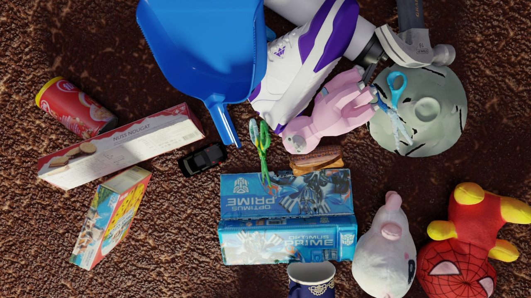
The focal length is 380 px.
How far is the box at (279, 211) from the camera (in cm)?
67.9
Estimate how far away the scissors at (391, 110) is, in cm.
61.4
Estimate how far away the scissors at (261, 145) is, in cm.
66.0
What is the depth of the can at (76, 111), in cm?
67.0
